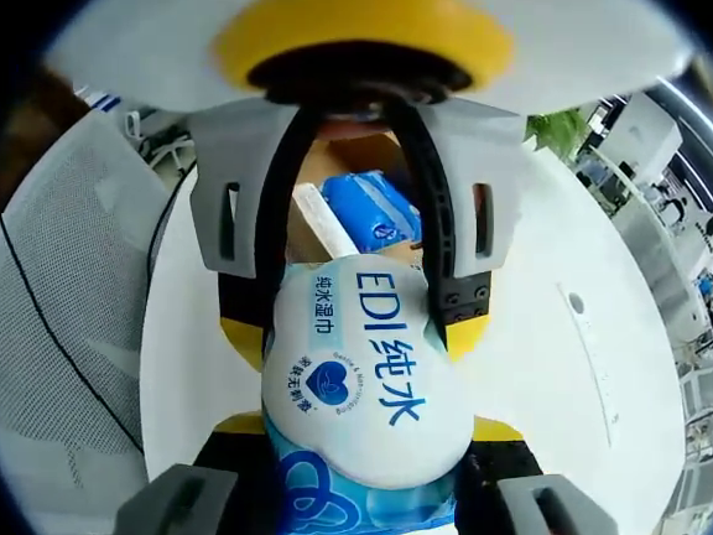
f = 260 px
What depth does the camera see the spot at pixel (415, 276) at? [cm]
12.0 cm from the camera.
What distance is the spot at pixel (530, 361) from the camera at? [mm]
That's 247 mm.
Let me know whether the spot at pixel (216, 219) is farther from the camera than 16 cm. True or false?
False
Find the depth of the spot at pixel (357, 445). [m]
Its depth is about 0.063 m.
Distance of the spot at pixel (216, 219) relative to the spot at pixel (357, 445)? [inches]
About 3.3 in, straight-line.
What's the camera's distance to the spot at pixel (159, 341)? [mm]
About 203 mm from the camera.
